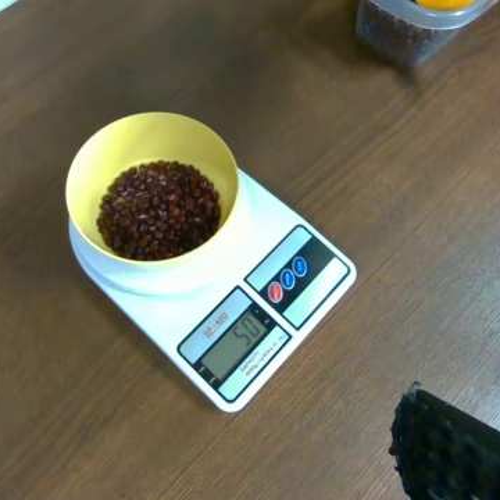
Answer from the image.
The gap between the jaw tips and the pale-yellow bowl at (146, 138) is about 280 mm.
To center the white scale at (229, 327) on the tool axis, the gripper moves 28 mm right and 124 mm down.
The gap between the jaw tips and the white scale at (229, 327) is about 240 mm.
